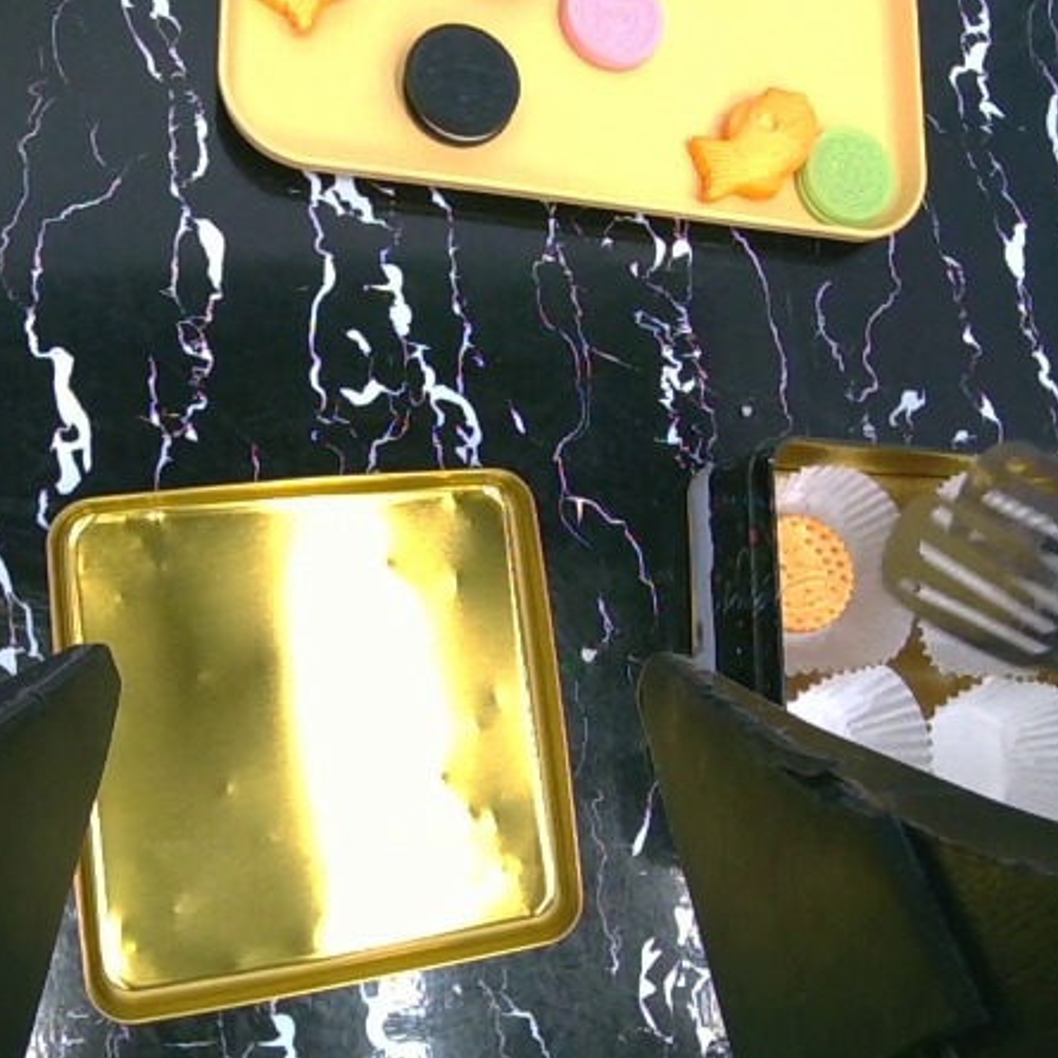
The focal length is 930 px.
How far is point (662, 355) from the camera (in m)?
0.38
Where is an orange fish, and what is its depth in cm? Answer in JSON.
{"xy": [771, 134], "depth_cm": 38.3}
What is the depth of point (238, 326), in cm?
34.4
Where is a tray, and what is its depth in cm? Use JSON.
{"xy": [336, 795], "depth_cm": 33.3}
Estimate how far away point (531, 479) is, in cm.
36.4
